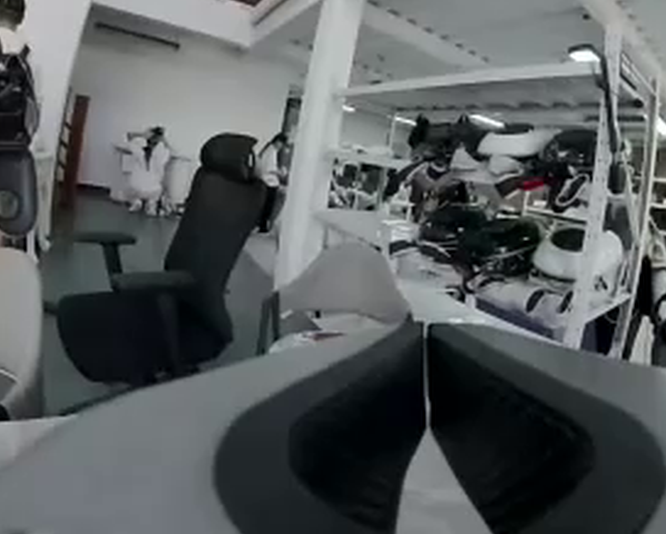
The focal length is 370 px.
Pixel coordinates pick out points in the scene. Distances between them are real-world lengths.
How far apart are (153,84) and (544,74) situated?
5.152 metres

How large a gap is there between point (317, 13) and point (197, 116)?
2858 millimetres

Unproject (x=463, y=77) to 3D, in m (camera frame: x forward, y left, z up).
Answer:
(1.420, -0.571, 0.835)

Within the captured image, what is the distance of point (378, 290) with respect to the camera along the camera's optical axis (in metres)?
1.474

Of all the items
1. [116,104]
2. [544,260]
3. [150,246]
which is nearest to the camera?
[544,260]

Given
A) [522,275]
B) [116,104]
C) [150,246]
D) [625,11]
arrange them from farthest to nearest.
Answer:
[116,104], [150,246], [625,11], [522,275]

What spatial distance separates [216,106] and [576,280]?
17.502 feet

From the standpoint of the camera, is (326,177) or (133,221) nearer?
(326,177)

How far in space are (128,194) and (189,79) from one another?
5.958 ft

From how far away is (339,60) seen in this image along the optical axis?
8.156 feet

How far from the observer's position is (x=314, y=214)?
276.1 cm

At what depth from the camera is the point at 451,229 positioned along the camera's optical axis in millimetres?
1642

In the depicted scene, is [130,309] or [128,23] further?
[128,23]

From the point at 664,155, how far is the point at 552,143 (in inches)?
213.12

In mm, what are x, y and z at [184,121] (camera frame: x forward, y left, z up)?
(5026, 2202, 1953)

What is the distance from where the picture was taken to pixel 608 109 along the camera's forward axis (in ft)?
2.854

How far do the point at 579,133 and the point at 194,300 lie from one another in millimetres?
1588

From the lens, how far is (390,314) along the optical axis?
140.9 cm

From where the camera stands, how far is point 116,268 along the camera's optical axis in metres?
1.561

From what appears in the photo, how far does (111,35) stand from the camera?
4.069 m

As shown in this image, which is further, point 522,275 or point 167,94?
point 167,94

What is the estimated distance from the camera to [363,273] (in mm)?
1503

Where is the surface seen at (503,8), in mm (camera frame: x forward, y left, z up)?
(2348, -1387, 2138)
